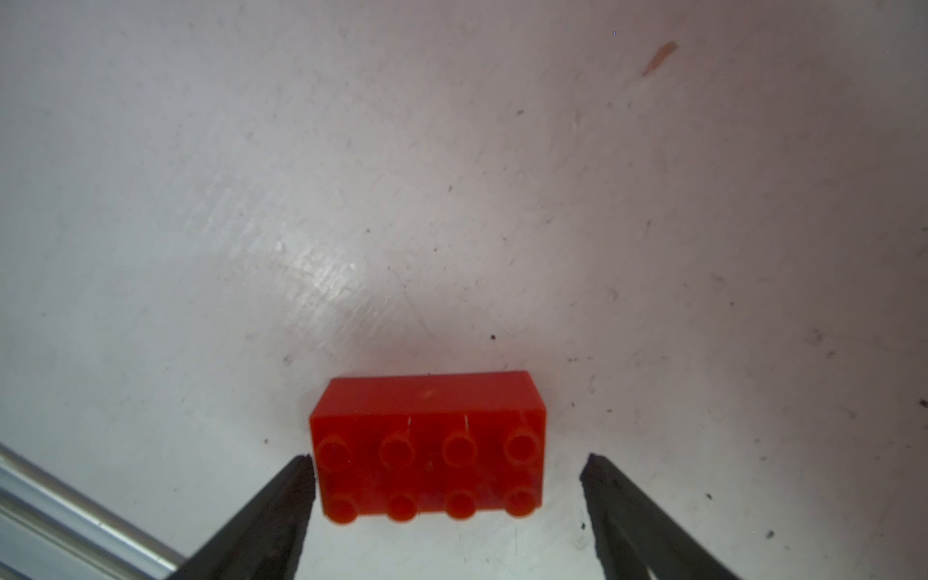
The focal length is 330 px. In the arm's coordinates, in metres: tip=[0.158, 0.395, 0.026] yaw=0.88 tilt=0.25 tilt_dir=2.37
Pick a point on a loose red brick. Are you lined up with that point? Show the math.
Loose red brick: at (427, 401)
Spot straight below the gripper: (453, 475)
Gap right in the picture ≈ -0.007 m
Gap up in the picture ≈ 0.021 m
Picture right, in the arm's axes = (cos(yaw), sin(yaw)) = (cos(0.88), sin(0.88)) = (0.637, 0.771)
Picture up, in the arm's axes = (-sin(yaw), cos(yaw)) = (-0.771, 0.637)
Move = gap right * picture right + gap up * picture up = -0.007 * (0.637, 0.771) + 0.021 * (-0.771, 0.637) = (-0.021, 0.008) m
Goal = tip + move = (0.158, 0.395) + (-0.021, 0.008) = (0.137, 0.403) m
Length of the move = sqrt((-0.021)^2 + 0.008^2) = 0.022 m
Lined up (within 0.02 m)? 0.022 >= 0.02, so no
